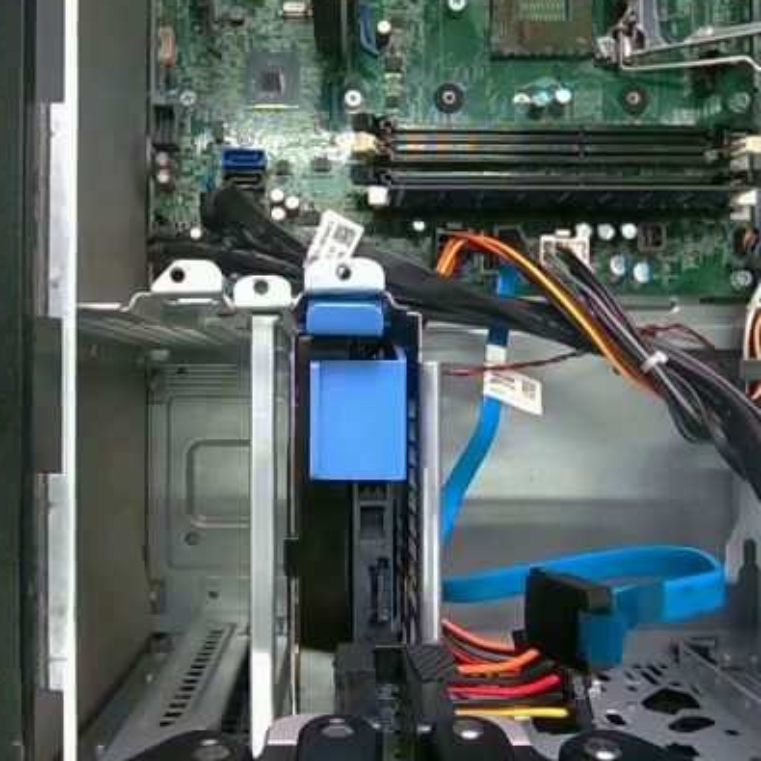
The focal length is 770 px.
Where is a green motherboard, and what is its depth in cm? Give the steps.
Location: (480, 18)
Edge pixels: (153, 101), (754, 107)
Span in pixels = √((754 − 153)² + (107 − 101)²) = 601 px
Real span ≈ 24.5 cm
Depth = focal length × real span ÷ span in pixels = 770 × 24.5 ÷ 601 = 31.4 cm
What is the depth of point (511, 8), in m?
0.31
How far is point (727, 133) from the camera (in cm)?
29.6
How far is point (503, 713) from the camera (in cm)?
16.8
